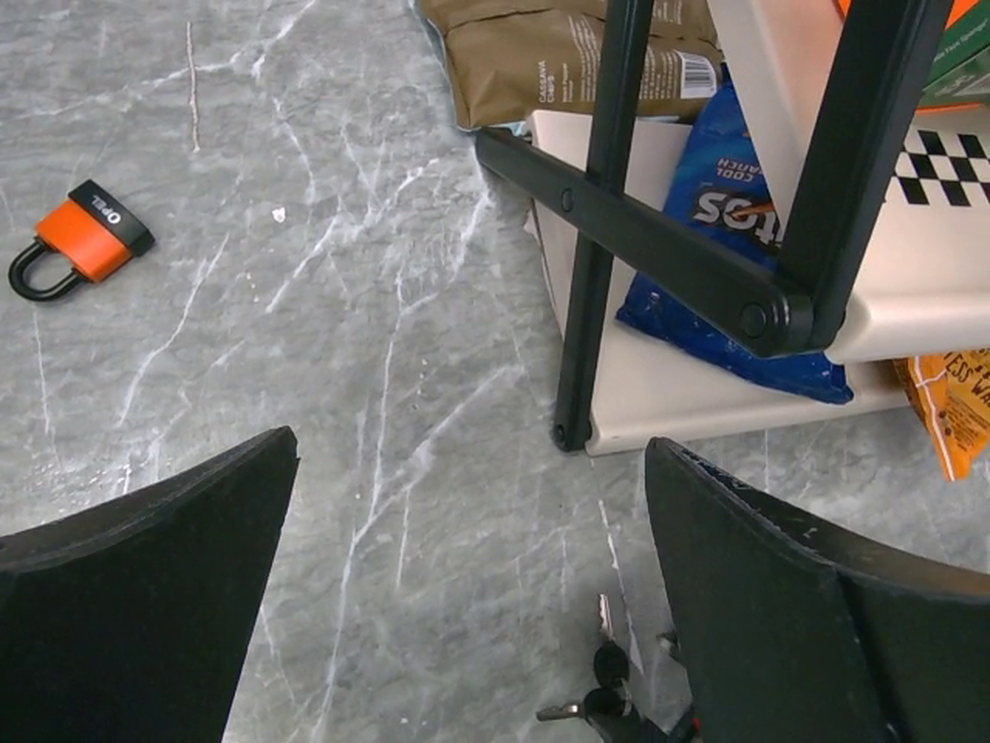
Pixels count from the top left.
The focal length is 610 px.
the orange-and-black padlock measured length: 7.2 centimetres
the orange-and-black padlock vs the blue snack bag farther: the blue snack bag
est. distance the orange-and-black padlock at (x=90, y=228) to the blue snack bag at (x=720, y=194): 40.2 centimetres
